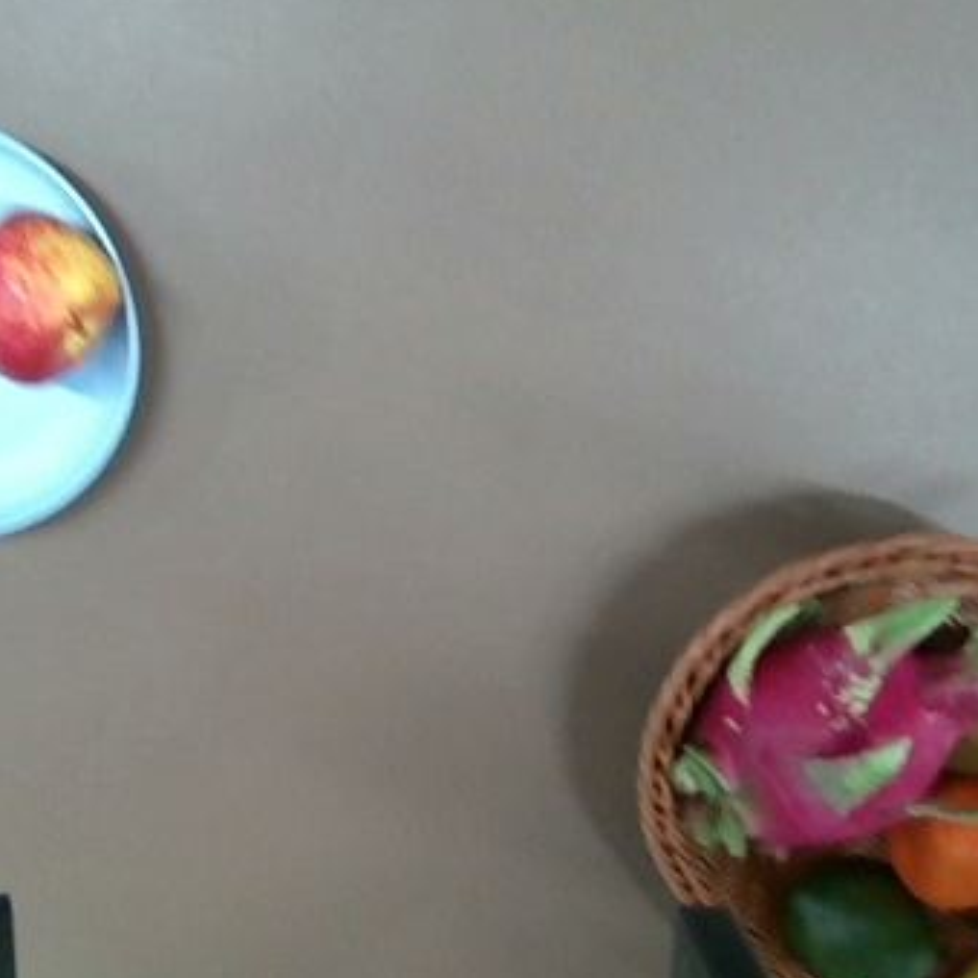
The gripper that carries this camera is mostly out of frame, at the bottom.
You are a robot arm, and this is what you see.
> Determine the left-right offset of the basket @ x=664, y=754 from the fingertips. [millimeters]
Right by 125 mm.
> Determine the left-right offset of the red apple @ x=36, y=295 from the fingertips. [millimeters]
Left by 149 mm.
> What distance along the pointing axis separates the jaws from the red apple @ x=36, y=295, in millimeters?
316 mm.
> Depth estimate for the basket @ x=664, y=754, please. [millimeters]
517 mm.
